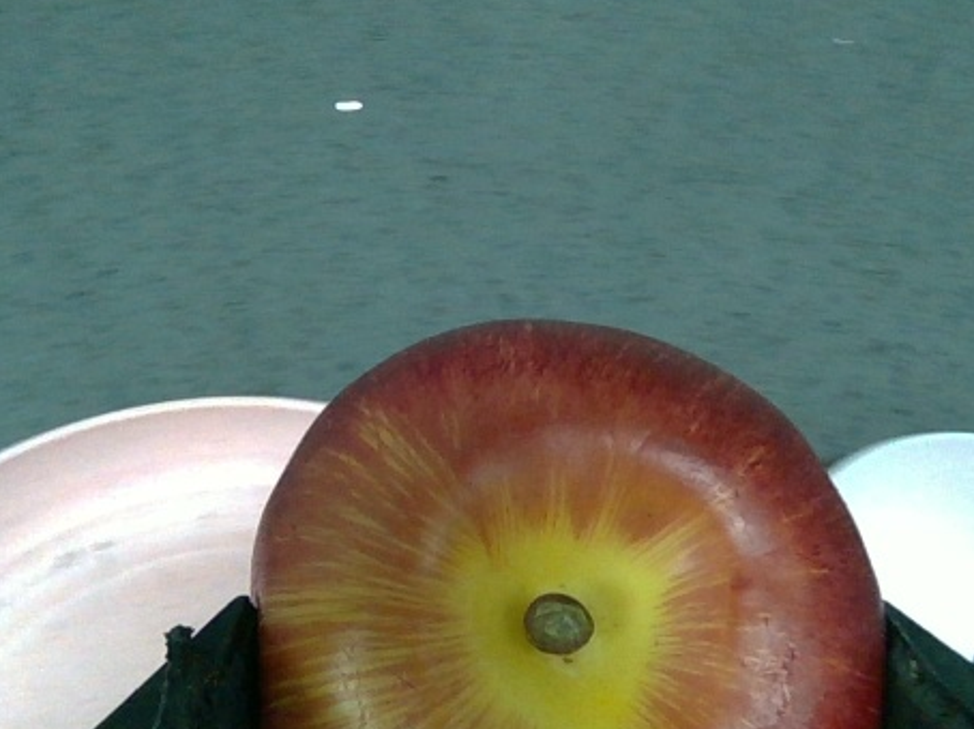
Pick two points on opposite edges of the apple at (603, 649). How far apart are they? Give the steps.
Actual size ≈ 6.6 cm
Edge pixels: (262, 649), (882, 649)
Size in pixels = 882 - 262 = 620 px
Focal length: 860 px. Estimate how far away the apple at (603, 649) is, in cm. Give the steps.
Distance = focal length * actual size / size in pixels = 860 * 6.6 / 620 = 9.2 cm
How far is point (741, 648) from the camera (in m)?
0.085
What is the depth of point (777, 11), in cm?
34.7
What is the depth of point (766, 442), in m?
0.093
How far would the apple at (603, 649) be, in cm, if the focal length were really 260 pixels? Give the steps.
Distance = focal length * actual size / size in pixels = 260 * 6.6 / 620 = 2.8 cm
